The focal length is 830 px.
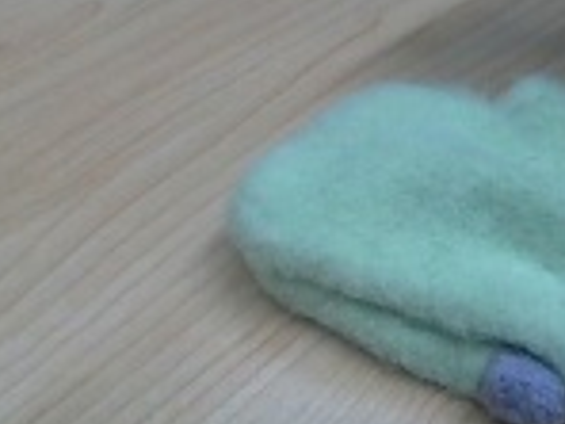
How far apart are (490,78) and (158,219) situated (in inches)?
4.37

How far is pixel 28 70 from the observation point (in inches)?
10.57

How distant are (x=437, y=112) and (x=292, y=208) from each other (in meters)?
0.043

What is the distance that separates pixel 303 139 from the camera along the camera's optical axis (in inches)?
7.30

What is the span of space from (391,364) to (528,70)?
0.408ft

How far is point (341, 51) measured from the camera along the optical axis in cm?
26.7

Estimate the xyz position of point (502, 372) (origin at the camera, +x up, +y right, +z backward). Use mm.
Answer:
(-28, 38, -150)

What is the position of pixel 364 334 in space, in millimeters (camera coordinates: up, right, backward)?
(-24, 16, -166)

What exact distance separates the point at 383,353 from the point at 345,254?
0.021 metres

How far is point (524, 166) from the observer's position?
0.180 metres

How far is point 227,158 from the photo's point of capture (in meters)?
0.225

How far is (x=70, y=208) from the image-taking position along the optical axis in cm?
21.0

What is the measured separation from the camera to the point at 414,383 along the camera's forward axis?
0.535 ft

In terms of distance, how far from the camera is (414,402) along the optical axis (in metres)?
0.160

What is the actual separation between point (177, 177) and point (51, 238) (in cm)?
3.7

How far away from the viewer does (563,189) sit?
0.576 ft

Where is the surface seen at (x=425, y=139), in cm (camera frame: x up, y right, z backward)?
(1.6, 3.1, -18.2)

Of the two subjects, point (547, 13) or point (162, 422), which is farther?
point (547, 13)

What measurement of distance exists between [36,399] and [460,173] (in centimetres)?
9.8
